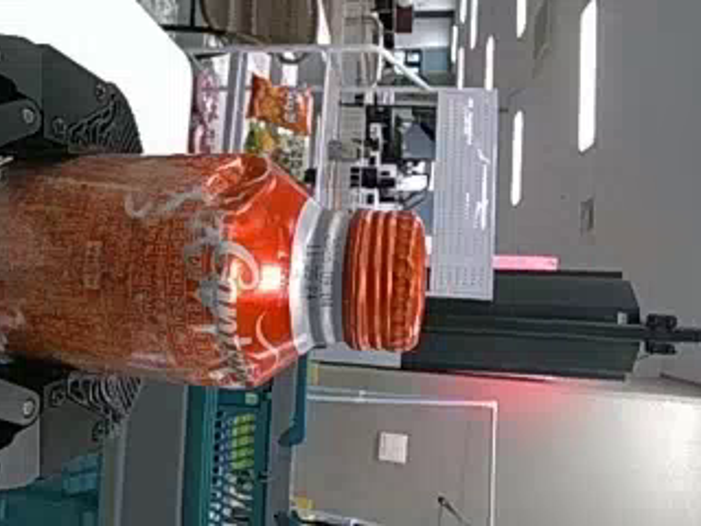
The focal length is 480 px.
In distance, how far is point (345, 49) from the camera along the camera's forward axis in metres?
1.403

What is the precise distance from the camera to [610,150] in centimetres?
387.0

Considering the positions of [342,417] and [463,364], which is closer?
[463,364]

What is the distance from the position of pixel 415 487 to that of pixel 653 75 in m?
3.155

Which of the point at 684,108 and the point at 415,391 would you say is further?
the point at 684,108

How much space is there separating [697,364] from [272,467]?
9.043ft

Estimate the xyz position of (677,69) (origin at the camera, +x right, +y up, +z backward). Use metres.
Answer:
(2.054, 1.223, -3.119)

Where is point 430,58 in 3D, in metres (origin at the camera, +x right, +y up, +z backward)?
(1.593, 4.141, -9.683)

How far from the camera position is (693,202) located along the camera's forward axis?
280.8 cm

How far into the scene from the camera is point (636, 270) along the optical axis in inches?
129.48

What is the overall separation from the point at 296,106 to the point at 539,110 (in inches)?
189.27

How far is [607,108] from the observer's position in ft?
13.066

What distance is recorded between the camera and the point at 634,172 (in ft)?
11.383

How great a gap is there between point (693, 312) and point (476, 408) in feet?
4.662

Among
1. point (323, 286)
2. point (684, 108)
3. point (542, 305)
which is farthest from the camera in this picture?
point (684, 108)

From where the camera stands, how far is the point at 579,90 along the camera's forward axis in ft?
15.100

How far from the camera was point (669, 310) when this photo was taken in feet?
9.502
